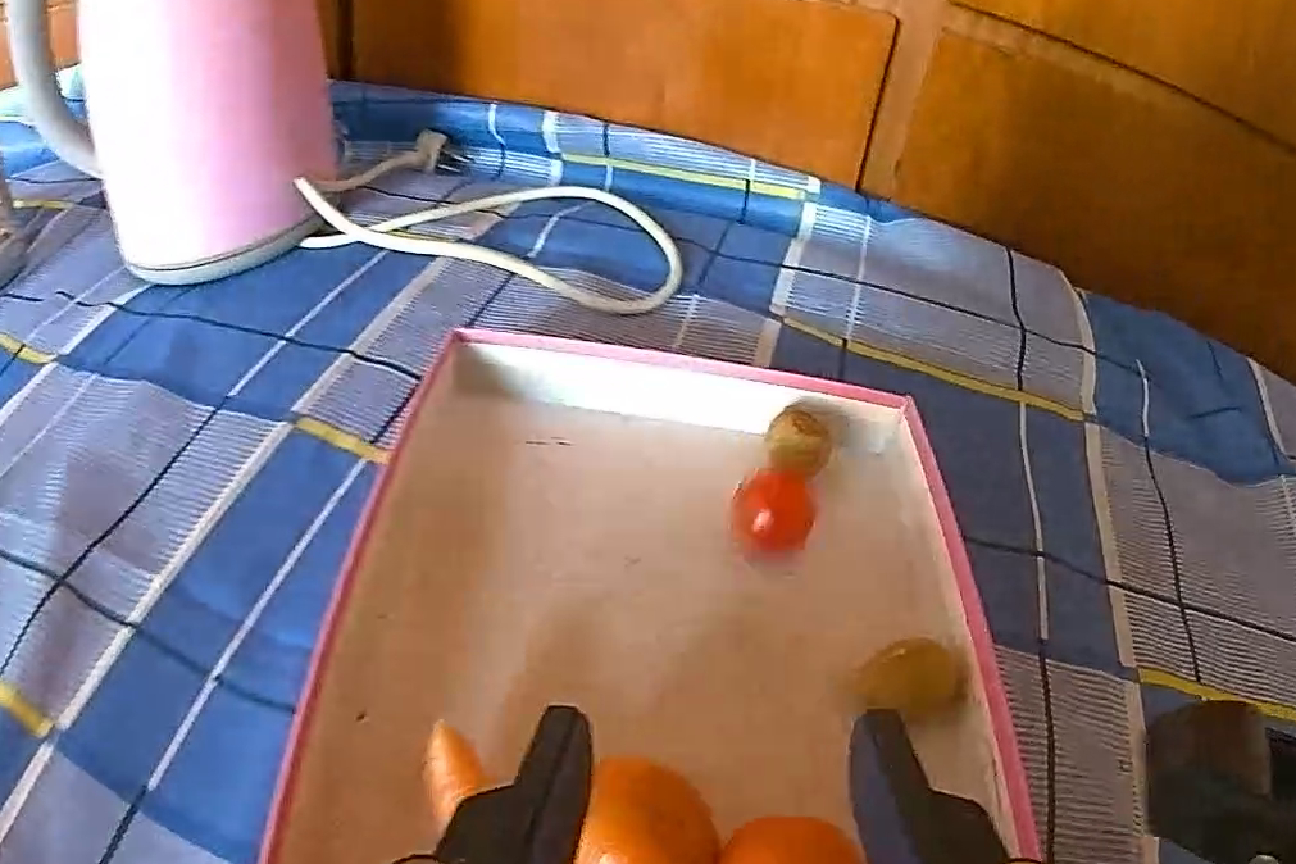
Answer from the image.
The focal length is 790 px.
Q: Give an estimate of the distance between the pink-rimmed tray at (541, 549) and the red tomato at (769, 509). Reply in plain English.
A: Approximately 78 mm.
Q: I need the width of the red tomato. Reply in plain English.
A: About 28 mm across.
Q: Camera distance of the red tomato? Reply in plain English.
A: Close to 268 mm.
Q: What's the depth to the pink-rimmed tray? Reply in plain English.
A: Close to 259 mm.
